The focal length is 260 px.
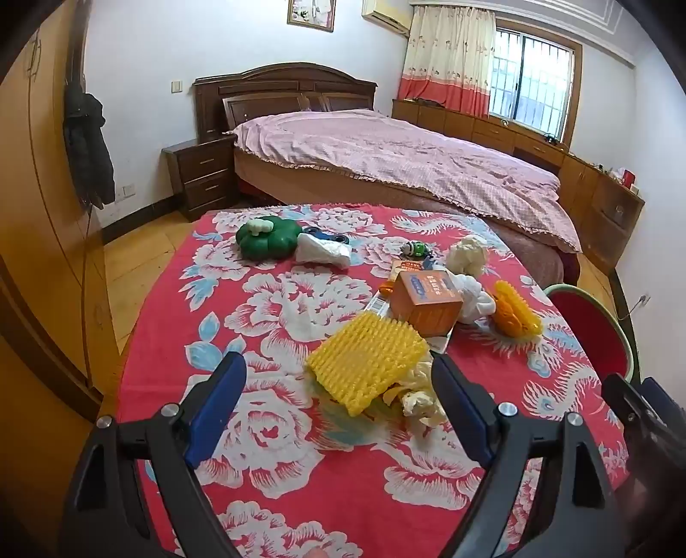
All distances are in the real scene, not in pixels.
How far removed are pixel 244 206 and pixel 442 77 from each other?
2.974 metres

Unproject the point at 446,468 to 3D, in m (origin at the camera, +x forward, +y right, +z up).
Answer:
(0.154, 0.083, -0.143)

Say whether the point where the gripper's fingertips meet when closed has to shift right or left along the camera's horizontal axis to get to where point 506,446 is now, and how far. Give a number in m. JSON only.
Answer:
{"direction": "right", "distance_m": 0.048}

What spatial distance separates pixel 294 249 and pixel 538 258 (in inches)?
30.18

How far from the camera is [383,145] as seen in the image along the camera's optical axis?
135.7 cm

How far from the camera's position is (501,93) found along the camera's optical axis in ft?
7.516

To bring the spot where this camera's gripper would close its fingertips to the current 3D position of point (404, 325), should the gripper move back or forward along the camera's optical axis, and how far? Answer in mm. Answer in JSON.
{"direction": "forward", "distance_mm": 74}

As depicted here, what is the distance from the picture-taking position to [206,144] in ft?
4.420

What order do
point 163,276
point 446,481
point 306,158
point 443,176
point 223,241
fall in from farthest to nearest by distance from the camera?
point 306,158
point 443,176
point 223,241
point 163,276
point 446,481

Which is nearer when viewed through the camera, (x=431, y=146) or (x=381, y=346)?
(x=381, y=346)

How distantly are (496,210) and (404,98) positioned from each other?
3.100 m

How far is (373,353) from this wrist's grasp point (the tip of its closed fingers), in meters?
0.067

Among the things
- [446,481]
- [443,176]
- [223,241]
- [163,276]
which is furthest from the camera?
[443,176]

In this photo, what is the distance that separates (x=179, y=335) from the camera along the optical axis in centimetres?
23.7

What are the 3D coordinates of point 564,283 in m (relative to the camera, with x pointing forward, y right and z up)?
(0.684, 0.801, 0.003)

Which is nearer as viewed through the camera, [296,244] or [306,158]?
[296,244]

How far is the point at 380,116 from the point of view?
7.496ft

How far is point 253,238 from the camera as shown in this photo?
0.333 meters

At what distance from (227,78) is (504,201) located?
198.6cm

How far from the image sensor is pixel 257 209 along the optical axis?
0.463 metres

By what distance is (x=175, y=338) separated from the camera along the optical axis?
0.768ft

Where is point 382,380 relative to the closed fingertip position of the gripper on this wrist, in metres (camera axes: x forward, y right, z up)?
(0.039, 0.029, -0.031)

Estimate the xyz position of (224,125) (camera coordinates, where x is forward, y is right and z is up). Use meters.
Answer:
(1.614, -0.886, 1.213)

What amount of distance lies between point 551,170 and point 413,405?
320.0cm

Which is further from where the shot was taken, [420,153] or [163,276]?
[420,153]

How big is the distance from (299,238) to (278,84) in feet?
7.231

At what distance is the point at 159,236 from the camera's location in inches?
56.36
